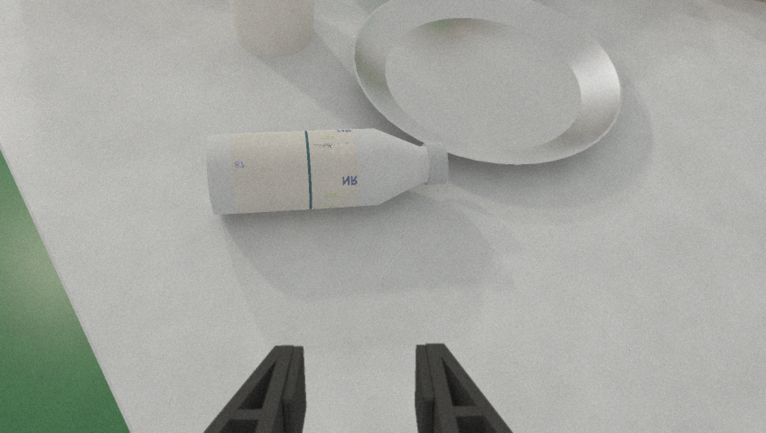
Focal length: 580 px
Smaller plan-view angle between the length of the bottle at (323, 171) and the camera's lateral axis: 8 deg
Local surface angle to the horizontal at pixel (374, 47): 30 deg
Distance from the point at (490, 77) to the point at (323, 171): 0.215 metres
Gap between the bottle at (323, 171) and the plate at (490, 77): 0.007 metres
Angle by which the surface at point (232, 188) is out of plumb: 29 deg
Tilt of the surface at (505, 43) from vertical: 90 deg
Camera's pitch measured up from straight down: 37 deg
